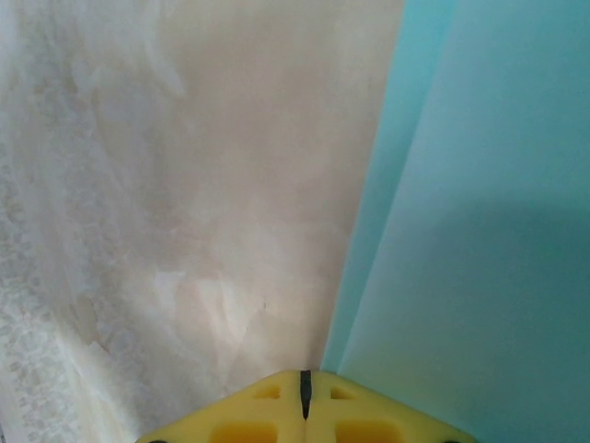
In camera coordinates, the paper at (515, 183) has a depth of 0.056 m.
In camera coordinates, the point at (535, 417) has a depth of 0.060 m.
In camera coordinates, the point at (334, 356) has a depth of 0.088 m.
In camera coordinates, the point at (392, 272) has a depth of 0.073 m.
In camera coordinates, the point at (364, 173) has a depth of 0.073 m.
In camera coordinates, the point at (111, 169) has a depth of 0.148 m.
